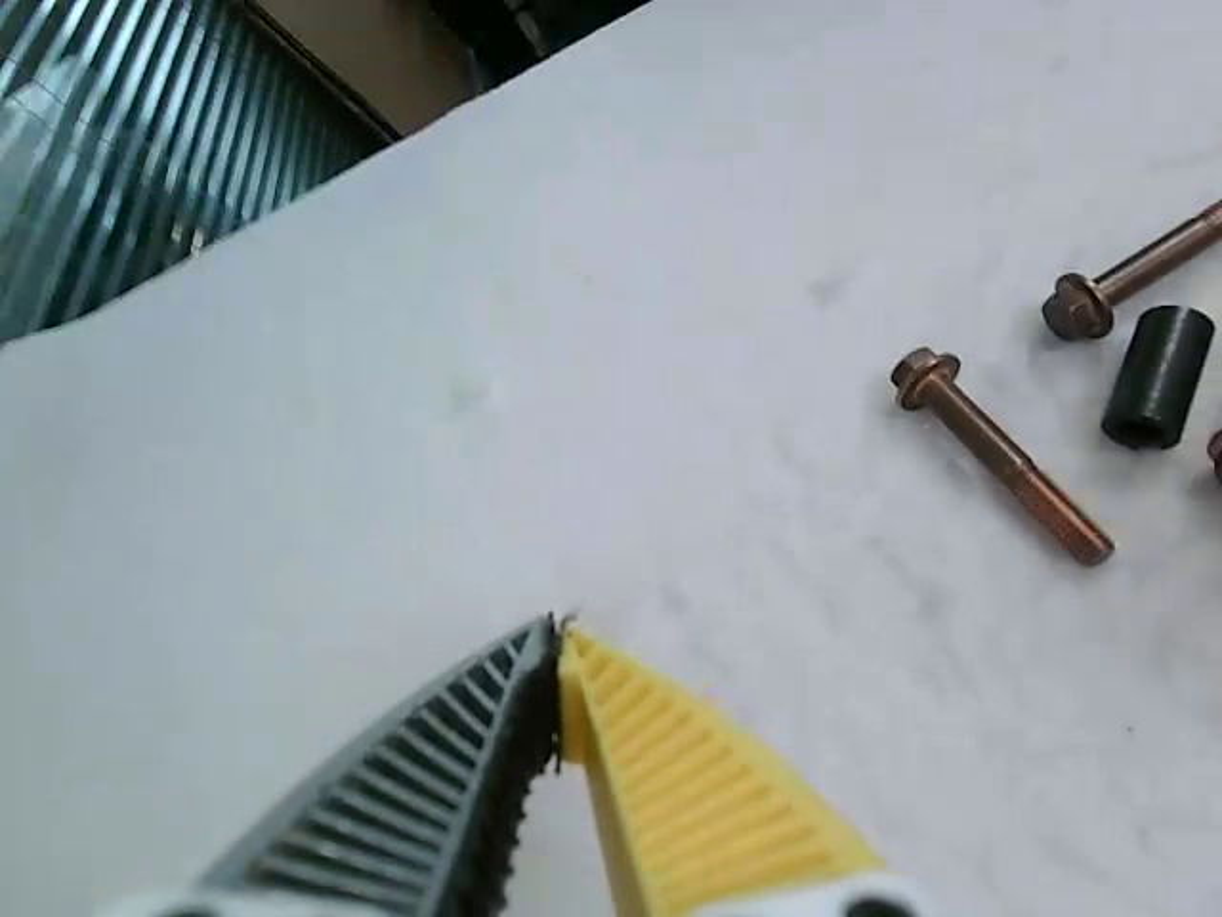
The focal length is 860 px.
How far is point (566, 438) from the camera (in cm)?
31.1
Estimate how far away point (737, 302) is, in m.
0.295
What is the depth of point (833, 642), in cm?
23.0
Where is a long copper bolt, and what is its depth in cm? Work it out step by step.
Location: (923, 377)
Opposite edges: (906, 358), (1106, 558)
Size in the image = sqrt((1106 - 906)**2 + (558 - 358)**2) = 283 px
Physical size ~ 7.1 cm
Depth = focal length * physical size / size in the image = 860 * 7.1 / 283 = 21.6 cm
